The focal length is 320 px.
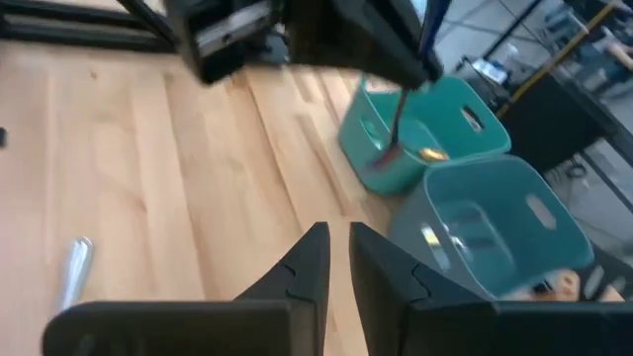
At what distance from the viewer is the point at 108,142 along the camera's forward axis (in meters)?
0.40

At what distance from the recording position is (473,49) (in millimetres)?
3296

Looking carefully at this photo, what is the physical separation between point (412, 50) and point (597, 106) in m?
2.60

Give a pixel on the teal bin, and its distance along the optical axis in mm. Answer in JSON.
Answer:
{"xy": [420, 138], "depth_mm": 655}

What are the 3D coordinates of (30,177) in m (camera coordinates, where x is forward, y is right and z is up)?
(0.346, -0.309, 0.002)

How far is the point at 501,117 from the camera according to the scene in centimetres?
241.1

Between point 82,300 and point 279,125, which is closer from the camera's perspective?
point 82,300

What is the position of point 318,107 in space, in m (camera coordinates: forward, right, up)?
(0.593, 0.010, 0.134)

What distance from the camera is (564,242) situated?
493 millimetres

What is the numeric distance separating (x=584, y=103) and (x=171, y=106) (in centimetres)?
249.0

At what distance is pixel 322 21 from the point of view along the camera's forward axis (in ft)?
0.57

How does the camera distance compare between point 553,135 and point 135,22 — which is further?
point 553,135

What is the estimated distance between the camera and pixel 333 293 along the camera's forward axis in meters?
0.41

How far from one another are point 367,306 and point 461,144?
2.033 feet

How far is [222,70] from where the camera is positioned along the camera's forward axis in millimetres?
173

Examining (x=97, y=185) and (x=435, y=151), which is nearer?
(x=97, y=185)

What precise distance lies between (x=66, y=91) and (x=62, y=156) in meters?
0.11

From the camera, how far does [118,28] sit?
49.8cm
